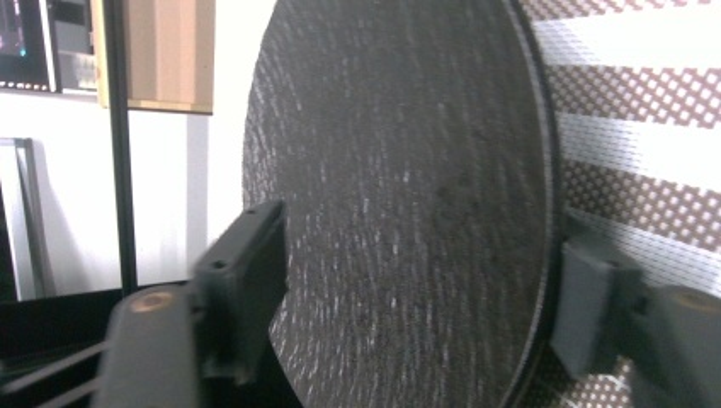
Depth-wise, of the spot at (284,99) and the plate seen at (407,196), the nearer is the plate seen at (407,196).
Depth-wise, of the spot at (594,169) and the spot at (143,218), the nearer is the spot at (594,169).
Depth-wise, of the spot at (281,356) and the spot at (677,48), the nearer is the spot at (677,48).
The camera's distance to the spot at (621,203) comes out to 3.3 inches.
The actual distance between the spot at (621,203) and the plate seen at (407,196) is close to 2.5 inches.
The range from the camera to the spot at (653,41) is 3.1 inches.
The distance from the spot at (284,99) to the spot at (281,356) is 5.6 inches.
